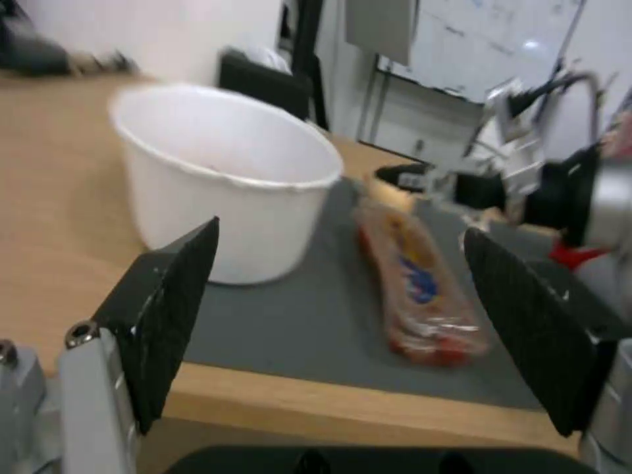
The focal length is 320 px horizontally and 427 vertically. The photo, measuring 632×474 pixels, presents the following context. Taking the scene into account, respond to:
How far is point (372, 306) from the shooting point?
347 mm

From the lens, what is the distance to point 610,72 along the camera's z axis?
3.002 meters

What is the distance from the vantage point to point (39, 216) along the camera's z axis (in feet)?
1.000

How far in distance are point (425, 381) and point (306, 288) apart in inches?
5.26

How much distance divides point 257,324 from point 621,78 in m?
4.218

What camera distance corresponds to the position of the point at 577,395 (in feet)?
0.238

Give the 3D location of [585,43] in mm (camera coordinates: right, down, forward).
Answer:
(2467, -1334, 2878)

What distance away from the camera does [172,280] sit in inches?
3.63

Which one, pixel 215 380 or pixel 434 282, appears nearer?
pixel 215 380

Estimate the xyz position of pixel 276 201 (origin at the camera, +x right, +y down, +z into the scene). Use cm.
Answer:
(-3.2, -2.3, 26.7)

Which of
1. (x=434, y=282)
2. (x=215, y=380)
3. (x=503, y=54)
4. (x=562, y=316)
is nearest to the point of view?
(x=562, y=316)

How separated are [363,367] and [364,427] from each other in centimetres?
4.1

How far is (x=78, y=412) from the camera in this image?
0.059m

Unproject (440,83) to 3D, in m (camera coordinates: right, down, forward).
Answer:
(1.130, -1.041, 2.853)

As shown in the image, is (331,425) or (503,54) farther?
(503,54)

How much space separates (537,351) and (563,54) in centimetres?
380.8

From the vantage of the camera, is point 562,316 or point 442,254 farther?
point 442,254

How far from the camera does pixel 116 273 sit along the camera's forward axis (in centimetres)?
28.1

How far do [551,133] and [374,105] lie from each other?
177.5 centimetres

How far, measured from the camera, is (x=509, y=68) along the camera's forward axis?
2894 millimetres

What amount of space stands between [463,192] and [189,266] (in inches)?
15.06

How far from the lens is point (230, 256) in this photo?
28.3 centimetres

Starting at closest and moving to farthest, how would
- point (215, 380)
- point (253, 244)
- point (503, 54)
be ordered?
point (215, 380)
point (253, 244)
point (503, 54)
